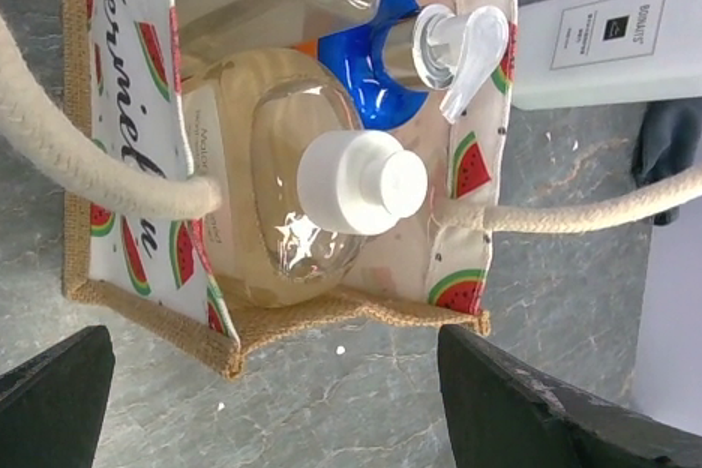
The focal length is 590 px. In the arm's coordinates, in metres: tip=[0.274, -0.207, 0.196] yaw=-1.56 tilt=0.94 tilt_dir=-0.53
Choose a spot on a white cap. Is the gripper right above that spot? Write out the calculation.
White cap: at (363, 182)
Going straight down, the gripper lands at: (69, 268)
Gap right in the picture ~ 0.031 m
Gap up in the picture ~ 0.040 m
Picture right, in the arm's axes = (cos(yaw), sin(yaw)) = (cos(-1.56), sin(-1.56)) = (0.011, -1.000)
Picture up, in the arm's axes = (-sin(yaw), cos(yaw)) = (1.000, 0.011)
Move = gap right * picture right + gap up * picture up = 0.031 * (0.011, -1.000) + 0.040 * (1.000, 0.011) = (0.040, -0.031) m
Goal = tip + move = (0.274, -0.207) + (0.040, -0.031) = (0.314, -0.238) m
Length of the move = sqrt(0.040**2 + (-0.031)**2) = 0.051 m
Lined up (within 0.02 m)? 0.051 >= 0.02, so no
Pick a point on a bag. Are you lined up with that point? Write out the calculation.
Bag: at (137, 260)
Going straight down, the gripper lands at: (69, 268)
Gap right in the picture ~ 0.012 m
Gap up in the picture ~ 0.009 m
Picture right, in the arm's axes = (cos(yaw), sin(yaw)) = (cos(-1.56), sin(-1.56)) = (0.011, -1.000)
Picture up, in the arm's axes = (-sin(yaw), cos(yaw)) = (1.000, 0.011)
Move = gap right * picture right + gap up * picture up = 0.012 * (0.011, -1.000) + 0.009 * (1.000, 0.011) = (0.009, -0.012) m
Goal = tip + move = (0.274, -0.207) + (0.009, -0.012) = (0.283, -0.219) m
Length of the move = sqrt(0.009**2 + (-0.012)**2) = 0.015 m
Lined up (within 0.02 m)? 0.015 < 0.02, so yes
